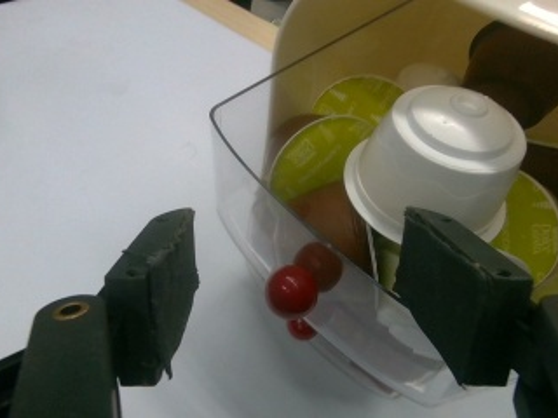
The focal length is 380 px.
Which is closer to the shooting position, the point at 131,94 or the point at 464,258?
the point at 464,258

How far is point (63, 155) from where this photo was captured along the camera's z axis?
314mm

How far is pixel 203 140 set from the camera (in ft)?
1.146

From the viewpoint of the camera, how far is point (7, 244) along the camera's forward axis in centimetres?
25.7

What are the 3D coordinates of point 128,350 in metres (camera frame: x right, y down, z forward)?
(-0.029, 0.027, 0.070)

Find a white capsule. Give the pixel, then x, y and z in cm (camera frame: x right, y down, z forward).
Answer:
(440, 157), at (4.1, -1.3, 9.9)

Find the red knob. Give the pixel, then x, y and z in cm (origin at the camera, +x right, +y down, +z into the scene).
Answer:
(292,289), at (0.3, 2.2, 10.1)

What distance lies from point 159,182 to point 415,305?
10.33 inches

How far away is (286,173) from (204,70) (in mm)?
302

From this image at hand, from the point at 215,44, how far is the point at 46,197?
0.275 metres

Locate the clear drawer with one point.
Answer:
(243, 201)

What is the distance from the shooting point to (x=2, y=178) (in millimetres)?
290

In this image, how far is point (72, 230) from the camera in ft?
0.892

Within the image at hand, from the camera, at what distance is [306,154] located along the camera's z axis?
6.48 inches

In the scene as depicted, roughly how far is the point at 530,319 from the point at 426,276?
2.1 centimetres

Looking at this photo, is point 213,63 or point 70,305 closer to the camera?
point 70,305

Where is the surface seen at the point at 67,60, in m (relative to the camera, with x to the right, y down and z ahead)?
(-0.228, -0.160, 0.395)

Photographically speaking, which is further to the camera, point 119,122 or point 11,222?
point 119,122

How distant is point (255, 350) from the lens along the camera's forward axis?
0.240 meters

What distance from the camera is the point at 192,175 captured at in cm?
32.2
